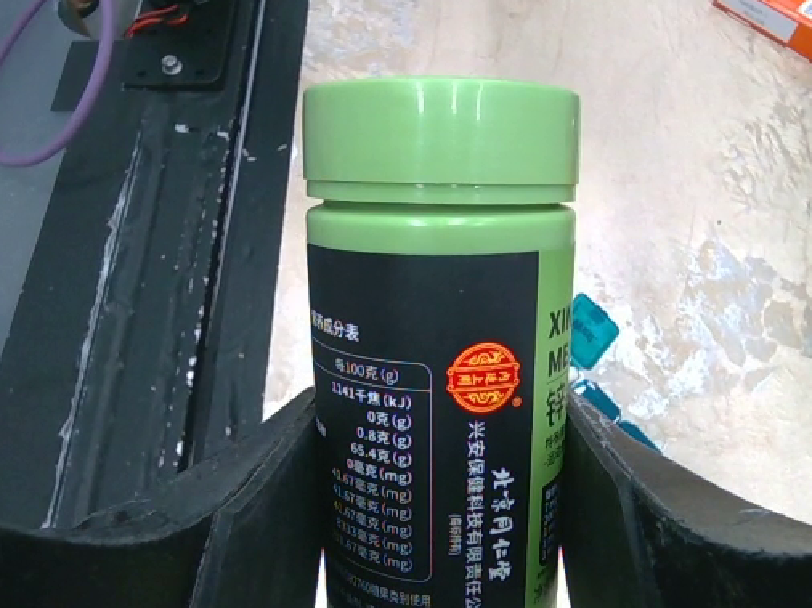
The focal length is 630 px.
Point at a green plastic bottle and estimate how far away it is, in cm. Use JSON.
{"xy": [442, 231], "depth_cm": 9.5}
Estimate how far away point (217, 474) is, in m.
0.091
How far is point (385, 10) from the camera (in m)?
0.473
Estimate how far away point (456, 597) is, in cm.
11.0
